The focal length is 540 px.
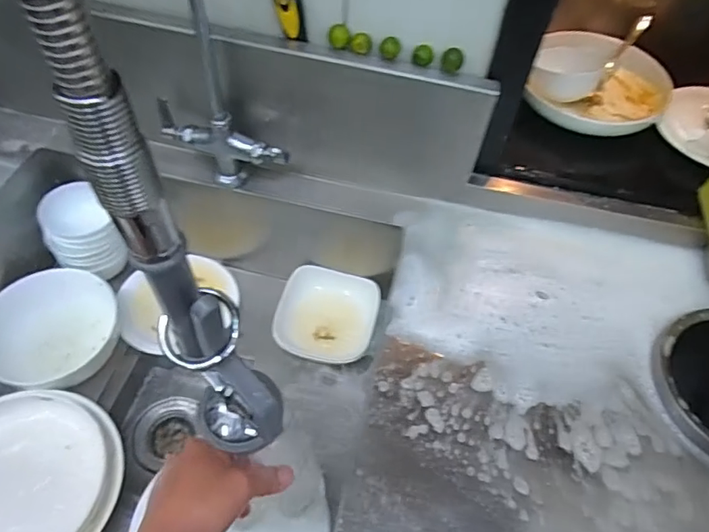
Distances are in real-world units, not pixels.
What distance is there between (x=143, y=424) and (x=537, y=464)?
1.909 ft

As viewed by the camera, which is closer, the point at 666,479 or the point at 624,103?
the point at 666,479

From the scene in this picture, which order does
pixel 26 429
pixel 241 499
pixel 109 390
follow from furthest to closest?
1. pixel 109 390
2. pixel 26 429
3. pixel 241 499

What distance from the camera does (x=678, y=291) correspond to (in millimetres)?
690

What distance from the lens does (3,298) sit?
776mm

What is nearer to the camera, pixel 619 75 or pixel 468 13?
pixel 468 13

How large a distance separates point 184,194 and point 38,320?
0.286 m

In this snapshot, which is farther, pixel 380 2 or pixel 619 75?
pixel 619 75

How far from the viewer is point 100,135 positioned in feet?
0.641

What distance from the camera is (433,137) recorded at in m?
0.733

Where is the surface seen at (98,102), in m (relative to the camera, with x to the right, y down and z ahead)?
(-0.089, -0.057, 0.186)

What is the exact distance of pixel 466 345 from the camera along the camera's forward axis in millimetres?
650

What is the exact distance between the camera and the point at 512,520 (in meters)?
0.539

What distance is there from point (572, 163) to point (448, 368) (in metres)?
0.364

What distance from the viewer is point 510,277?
2.314 feet

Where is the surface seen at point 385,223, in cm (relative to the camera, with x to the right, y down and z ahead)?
(4.7, -6.4, 82.0)

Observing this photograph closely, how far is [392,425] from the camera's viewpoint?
58.2 cm

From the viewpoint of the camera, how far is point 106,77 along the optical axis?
184 millimetres

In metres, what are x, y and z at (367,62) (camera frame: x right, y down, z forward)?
(0.016, -0.252, 0.664)

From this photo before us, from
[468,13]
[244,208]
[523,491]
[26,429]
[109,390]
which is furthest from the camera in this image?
[244,208]

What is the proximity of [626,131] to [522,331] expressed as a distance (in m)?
0.343

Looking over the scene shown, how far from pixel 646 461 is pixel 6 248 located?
0.885 metres

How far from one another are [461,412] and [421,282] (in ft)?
0.576
